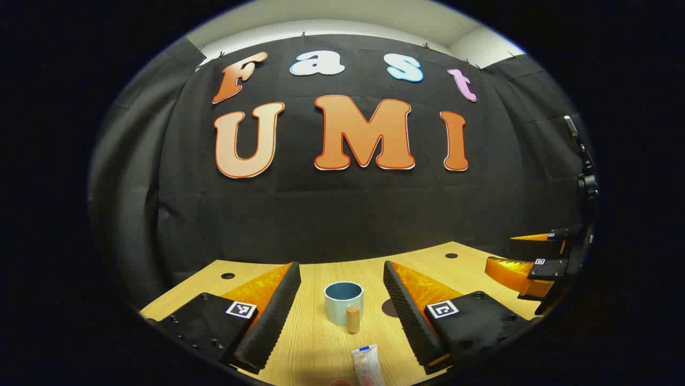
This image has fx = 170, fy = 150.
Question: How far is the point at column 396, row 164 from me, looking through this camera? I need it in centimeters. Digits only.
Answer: 45.4

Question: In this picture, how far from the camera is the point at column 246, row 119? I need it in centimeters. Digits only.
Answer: 40.7

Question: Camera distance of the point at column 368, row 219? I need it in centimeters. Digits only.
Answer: 48.4

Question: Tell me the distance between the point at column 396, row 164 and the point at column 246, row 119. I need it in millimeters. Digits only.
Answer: 470

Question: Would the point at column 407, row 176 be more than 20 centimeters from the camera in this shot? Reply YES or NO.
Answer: YES

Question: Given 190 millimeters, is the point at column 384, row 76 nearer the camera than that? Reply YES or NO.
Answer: NO

